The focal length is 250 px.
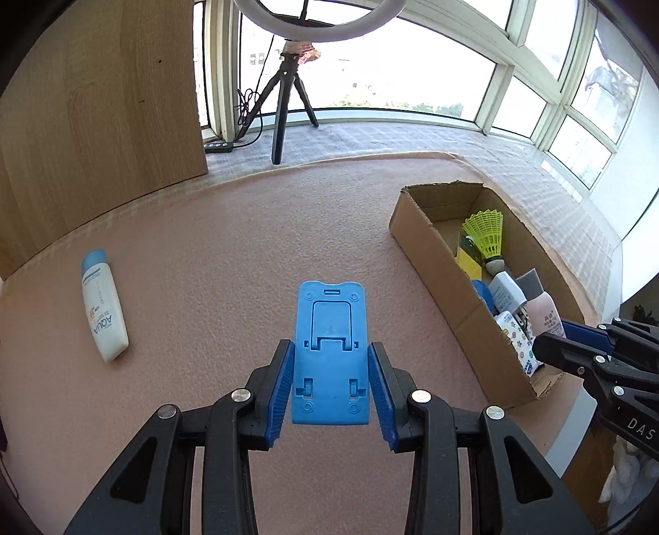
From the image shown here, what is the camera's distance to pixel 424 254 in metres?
0.255

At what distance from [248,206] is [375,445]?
0.305 m

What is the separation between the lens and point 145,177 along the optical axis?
11.57 inches

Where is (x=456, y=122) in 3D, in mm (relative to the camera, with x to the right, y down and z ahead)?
(439, -555, 682)

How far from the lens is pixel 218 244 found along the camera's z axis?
0.270 metres

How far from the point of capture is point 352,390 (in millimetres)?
112

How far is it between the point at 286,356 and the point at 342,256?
0.607 ft

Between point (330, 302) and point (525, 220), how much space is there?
49.2cm

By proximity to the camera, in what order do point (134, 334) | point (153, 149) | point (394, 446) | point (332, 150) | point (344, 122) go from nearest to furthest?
point (394, 446), point (134, 334), point (153, 149), point (332, 150), point (344, 122)

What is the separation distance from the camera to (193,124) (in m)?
0.284

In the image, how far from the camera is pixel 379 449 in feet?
0.564

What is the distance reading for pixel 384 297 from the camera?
0.256 meters

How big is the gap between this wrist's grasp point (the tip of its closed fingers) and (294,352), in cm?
2.1

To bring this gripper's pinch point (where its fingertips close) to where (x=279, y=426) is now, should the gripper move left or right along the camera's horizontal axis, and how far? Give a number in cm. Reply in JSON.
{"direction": "left", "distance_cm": 1.8}

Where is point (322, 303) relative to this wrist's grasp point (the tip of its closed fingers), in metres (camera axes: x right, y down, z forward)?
(-0.005, -0.023, 0.005)

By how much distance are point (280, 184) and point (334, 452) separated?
13.20 inches

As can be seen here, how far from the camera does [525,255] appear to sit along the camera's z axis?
0.276 metres

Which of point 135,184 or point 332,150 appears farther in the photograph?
point 332,150

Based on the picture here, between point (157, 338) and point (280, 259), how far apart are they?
0.154 m

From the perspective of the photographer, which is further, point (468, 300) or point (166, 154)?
point (166, 154)

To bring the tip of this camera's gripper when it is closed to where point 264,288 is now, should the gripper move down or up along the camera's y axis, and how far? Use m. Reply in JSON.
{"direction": "up", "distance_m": 0.027}

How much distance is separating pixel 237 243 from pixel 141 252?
13.1 centimetres

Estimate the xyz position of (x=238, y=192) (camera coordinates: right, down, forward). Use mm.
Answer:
(-131, -124, 325)

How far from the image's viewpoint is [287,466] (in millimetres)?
157

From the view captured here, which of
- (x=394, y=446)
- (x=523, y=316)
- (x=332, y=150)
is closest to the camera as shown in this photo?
(x=394, y=446)

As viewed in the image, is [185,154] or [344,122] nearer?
[185,154]

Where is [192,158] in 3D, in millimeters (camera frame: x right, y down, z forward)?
(-217, -191, 320)
